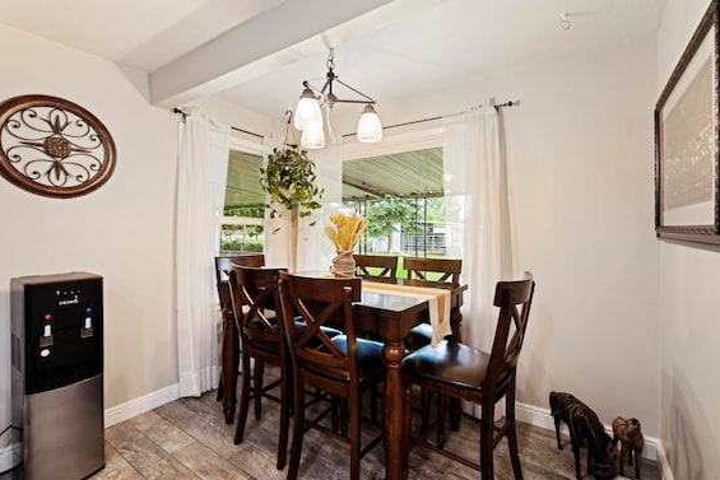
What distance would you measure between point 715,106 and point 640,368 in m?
1.64

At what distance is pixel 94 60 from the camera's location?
2295 mm

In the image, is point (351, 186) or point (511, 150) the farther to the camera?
point (351, 186)

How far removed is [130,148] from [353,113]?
184 cm

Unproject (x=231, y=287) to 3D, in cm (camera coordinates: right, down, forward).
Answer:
(-78, 29, 213)

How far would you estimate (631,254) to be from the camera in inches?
82.2

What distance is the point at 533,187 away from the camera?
240cm

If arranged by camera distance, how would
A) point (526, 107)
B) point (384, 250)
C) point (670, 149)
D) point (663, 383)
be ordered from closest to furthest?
1. point (670, 149)
2. point (663, 383)
3. point (526, 107)
4. point (384, 250)

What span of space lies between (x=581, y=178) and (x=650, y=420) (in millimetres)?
1497

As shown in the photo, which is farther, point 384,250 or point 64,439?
point 384,250

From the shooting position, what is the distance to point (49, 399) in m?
1.73

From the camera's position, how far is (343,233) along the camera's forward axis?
2.26 m

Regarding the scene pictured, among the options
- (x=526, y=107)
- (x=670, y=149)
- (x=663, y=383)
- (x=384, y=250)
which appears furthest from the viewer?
(x=384, y=250)

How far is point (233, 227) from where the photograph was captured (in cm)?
326

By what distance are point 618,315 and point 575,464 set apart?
89cm

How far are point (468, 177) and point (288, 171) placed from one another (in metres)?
1.61

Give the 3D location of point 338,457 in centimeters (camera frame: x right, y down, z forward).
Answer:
(-12, 125, 200)

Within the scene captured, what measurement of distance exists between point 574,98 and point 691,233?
1298 mm

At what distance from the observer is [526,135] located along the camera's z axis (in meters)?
2.41

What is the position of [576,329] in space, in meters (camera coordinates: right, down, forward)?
(1.40, 0.58, 2.26)

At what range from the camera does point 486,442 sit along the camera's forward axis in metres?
1.51

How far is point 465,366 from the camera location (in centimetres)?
171

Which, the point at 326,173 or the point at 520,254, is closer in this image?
the point at 520,254
